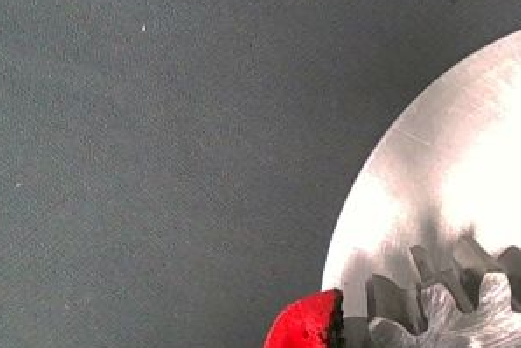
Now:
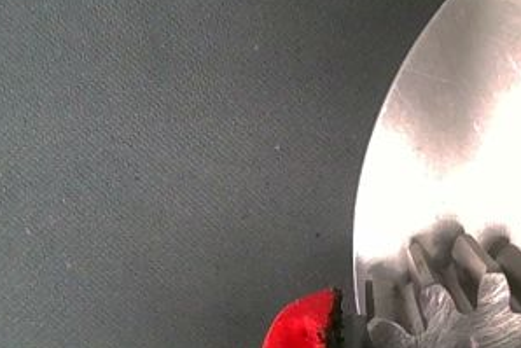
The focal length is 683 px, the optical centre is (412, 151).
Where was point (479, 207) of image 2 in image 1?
hidden
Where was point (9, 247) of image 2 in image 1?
[54, 305]
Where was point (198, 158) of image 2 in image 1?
[221, 236]
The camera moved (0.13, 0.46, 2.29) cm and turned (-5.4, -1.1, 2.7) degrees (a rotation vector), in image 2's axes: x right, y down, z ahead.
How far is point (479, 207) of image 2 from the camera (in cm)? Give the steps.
In image 1: hidden, so can't triangulate
Estimated depth ≈ 11.6 cm
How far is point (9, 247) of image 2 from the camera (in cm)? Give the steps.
In image 1: (54, 305)
Lens distortion: small
Without the rotation = (54, 305) rotated by (5.4, 1.1, -2.7) degrees = (83, 253)
Parallax in x = 83 − 9 = 74 px
Pixels from centre = 83 − 412 = -329 px
Depth = (focal length × move right − pixels from centre × move ahead) ÷ parallax = (683 × 0.13 − (-329) × 2.29) ÷ 74 = (88.79 − (-753.41)) ÷ 74 = 842.2 ÷ 74 = 11.4 cm
